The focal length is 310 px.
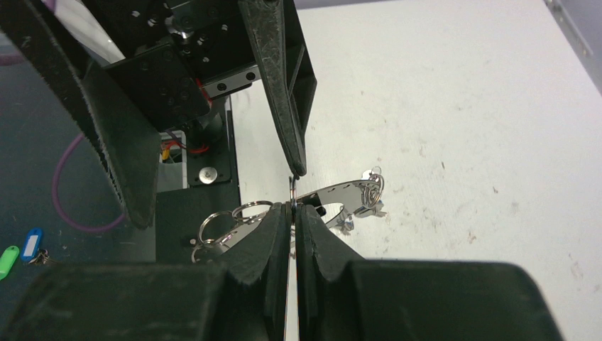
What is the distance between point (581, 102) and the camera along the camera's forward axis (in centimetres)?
58.4

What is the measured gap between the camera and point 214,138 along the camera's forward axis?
520 mm

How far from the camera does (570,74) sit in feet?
1.997

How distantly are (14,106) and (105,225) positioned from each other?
0.305m

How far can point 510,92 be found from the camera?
58.9 centimetres

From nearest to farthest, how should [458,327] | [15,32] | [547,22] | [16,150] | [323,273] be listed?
1. [458,327]
2. [323,273]
3. [15,32]
4. [16,150]
5. [547,22]

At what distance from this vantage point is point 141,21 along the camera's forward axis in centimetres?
16.9

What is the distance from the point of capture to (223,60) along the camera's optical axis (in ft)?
0.629

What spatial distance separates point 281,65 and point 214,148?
0.407 meters

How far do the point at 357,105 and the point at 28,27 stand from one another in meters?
0.494

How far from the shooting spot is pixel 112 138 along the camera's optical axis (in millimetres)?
149

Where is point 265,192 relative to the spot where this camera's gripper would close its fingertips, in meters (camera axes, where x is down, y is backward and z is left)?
(0.019, -0.353, 0.051)

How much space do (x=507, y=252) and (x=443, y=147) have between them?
19.4 cm

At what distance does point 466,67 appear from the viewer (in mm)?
608

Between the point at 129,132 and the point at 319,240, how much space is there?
0.420 ft

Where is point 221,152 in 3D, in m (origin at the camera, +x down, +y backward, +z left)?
(-0.030, -0.519, 0.130)

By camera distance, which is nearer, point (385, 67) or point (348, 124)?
point (348, 124)

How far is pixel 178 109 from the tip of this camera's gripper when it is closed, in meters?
0.103

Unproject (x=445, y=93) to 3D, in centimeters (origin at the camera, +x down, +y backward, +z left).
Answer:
(-14.6, -58.5, -28.0)

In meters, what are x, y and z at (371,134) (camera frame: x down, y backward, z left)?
(-0.063, -0.548, -0.129)

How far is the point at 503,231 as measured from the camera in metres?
0.487

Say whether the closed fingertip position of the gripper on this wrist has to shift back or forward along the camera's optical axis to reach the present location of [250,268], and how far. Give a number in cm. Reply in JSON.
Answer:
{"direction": "back", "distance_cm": 8.0}

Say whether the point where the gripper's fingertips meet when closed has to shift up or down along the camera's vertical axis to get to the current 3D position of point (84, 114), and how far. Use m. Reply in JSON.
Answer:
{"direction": "up", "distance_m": 0.045}

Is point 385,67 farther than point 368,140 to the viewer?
Yes

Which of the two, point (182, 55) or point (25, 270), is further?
point (25, 270)

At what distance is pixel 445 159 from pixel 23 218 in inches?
27.36

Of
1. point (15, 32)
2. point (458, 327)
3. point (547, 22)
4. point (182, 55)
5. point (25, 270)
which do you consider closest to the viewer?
point (458, 327)
